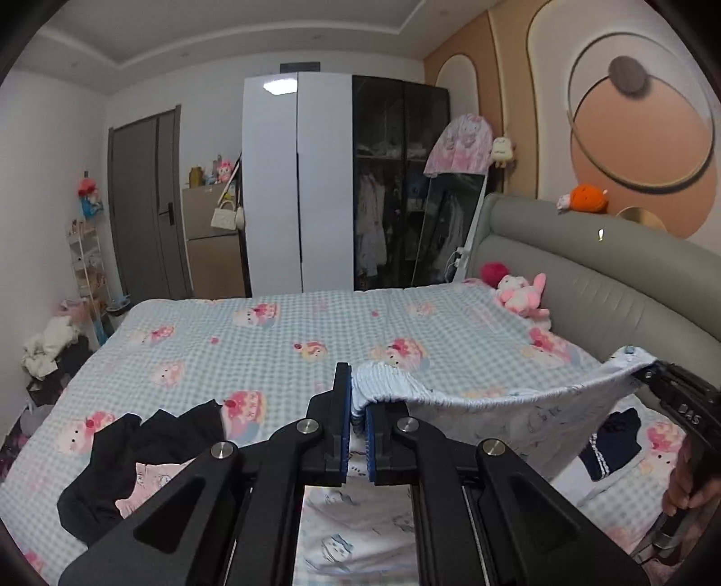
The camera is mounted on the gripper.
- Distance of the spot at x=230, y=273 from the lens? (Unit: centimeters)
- 193.3 centimeters
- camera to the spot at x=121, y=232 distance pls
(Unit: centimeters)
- 198.1 centimeters
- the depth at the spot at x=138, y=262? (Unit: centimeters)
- 212.3 centimeters
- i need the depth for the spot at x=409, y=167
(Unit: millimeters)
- 1884 millimeters
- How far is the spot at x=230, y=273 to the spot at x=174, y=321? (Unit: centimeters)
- 91.2 centimeters
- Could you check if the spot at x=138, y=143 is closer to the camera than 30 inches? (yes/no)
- No
